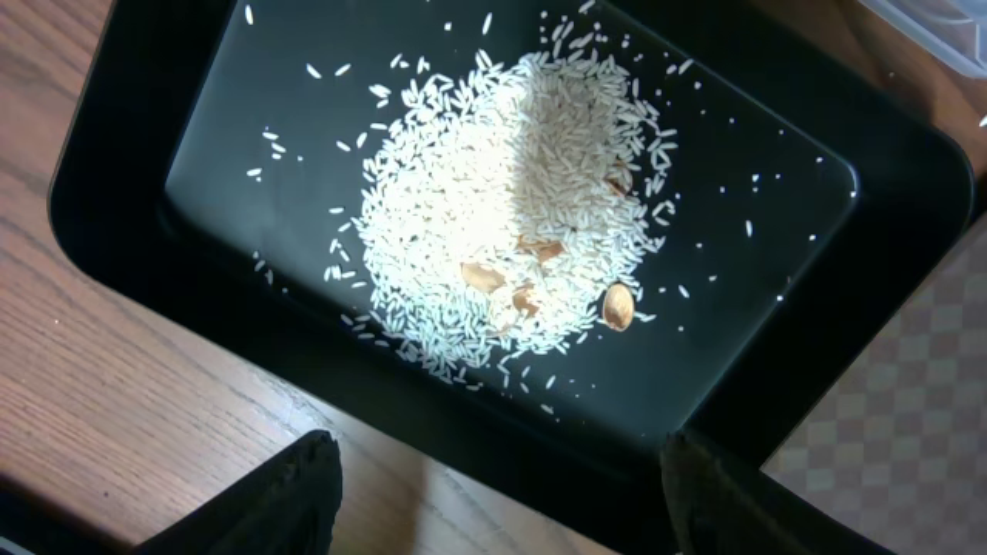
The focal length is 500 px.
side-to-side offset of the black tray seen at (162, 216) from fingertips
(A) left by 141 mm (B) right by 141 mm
A
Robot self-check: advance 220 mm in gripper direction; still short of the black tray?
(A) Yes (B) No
B
